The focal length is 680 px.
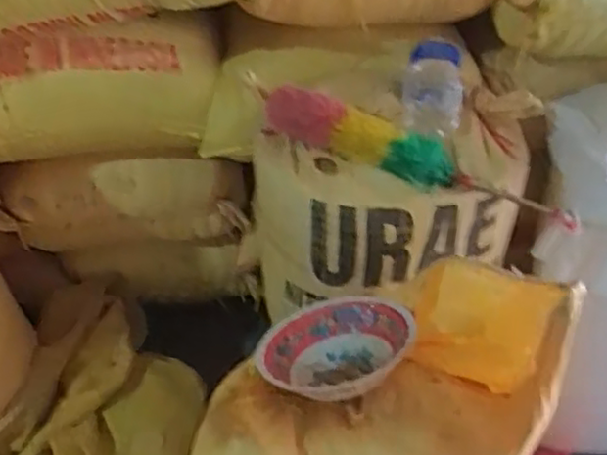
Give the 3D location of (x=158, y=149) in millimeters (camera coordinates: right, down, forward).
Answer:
(-250, -136, 1199)

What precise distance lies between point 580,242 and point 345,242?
406 millimetres

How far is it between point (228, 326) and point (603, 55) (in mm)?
1004

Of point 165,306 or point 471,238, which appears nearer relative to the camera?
point 471,238

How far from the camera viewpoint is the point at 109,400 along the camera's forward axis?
4.166ft

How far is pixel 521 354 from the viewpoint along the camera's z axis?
2.896 ft

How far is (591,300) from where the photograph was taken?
3.493 ft

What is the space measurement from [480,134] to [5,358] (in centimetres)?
85.9

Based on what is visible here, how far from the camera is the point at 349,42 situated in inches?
41.14

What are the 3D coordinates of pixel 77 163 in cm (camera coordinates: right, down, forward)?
(-39.5, -11.2, 122.7)

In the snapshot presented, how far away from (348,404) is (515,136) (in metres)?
0.46

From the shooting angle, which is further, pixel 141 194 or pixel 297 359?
pixel 141 194

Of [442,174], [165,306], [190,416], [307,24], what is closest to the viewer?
[442,174]

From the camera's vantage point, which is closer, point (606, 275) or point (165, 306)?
point (606, 275)

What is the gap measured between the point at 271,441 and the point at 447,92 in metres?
0.52

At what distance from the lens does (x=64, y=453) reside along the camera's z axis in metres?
1.21

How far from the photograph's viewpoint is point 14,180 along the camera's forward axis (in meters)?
1.23

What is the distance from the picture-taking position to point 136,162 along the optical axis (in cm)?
125.1

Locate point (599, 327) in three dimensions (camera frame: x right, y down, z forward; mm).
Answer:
(480, 162, 1066)

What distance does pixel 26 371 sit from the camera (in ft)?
4.09

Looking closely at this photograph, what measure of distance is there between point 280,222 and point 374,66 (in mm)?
294

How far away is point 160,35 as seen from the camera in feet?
3.50

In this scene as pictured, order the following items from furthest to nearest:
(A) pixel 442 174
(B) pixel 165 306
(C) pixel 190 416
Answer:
1. (B) pixel 165 306
2. (C) pixel 190 416
3. (A) pixel 442 174
